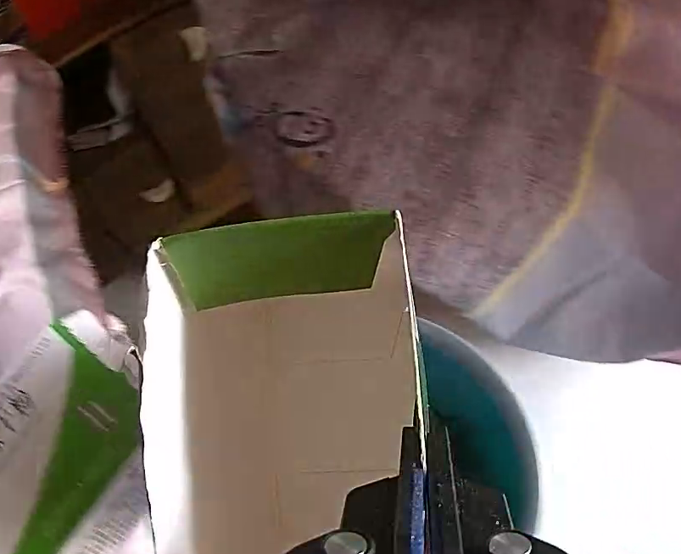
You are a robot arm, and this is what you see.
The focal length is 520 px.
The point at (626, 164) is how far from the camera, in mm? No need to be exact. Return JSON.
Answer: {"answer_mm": 358}
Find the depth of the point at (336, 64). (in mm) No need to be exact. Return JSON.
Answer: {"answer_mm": 395}
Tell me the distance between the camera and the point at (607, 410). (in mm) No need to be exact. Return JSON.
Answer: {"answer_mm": 693}
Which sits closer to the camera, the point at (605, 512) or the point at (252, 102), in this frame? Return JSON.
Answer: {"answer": "point at (252, 102)"}
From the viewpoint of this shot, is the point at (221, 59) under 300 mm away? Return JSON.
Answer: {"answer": false}
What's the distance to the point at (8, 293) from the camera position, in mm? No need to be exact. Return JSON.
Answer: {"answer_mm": 303}
